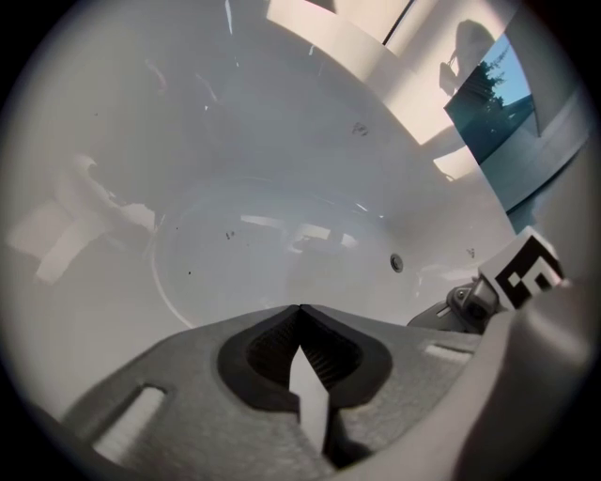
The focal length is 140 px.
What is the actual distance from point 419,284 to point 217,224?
658mm

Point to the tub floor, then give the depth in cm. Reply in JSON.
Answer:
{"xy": [282, 245], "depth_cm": 32.3}

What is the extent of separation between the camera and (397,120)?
10.57 inches

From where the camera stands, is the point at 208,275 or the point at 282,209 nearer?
the point at 208,275

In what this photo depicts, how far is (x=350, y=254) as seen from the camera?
389 millimetres

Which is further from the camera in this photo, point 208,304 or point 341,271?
point 341,271

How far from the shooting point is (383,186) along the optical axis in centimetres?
40.9

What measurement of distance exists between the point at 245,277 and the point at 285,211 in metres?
0.191

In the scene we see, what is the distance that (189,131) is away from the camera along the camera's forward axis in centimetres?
20.3

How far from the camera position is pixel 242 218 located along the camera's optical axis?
0.313 metres

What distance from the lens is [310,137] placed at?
12.35 inches

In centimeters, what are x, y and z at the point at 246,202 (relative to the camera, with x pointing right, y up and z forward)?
(-13.9, 8.8, 33.2)

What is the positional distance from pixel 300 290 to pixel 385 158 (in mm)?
428

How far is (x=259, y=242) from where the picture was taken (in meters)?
0.306

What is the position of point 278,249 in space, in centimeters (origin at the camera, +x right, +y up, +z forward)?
(-5.4, -2.6, 31.6)

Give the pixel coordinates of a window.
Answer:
(498, 103)

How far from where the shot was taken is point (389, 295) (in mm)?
377

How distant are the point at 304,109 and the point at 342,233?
1.116ft

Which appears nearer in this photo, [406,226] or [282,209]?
[282,209]
